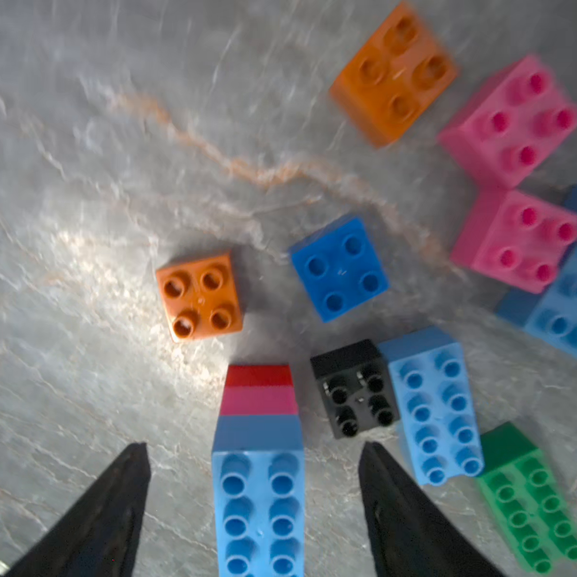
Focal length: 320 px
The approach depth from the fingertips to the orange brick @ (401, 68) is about 7.4 cm.
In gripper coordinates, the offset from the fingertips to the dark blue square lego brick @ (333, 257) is 3.2 cm right, 3.6 cm up and 6.0 cm forward.
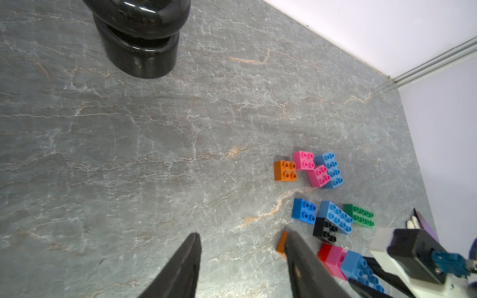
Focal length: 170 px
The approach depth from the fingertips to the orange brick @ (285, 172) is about 17.1 cm.
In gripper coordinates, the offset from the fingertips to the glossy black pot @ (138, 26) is 10.0 cm left, 11.2 cm up and 13.2 cm forward.
